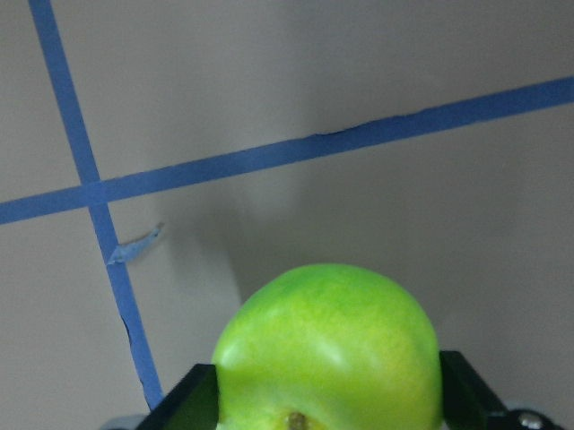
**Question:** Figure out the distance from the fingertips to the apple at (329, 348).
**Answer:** 3.1 centimeters

